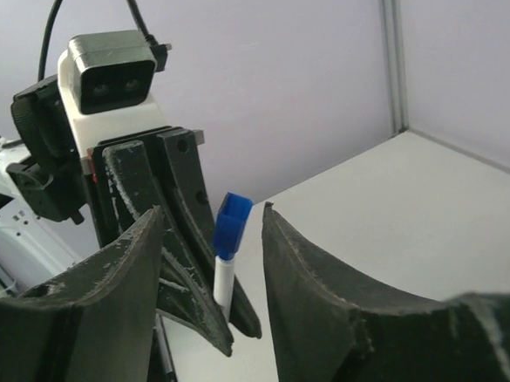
the blue cap offset left or right = 1 cm right
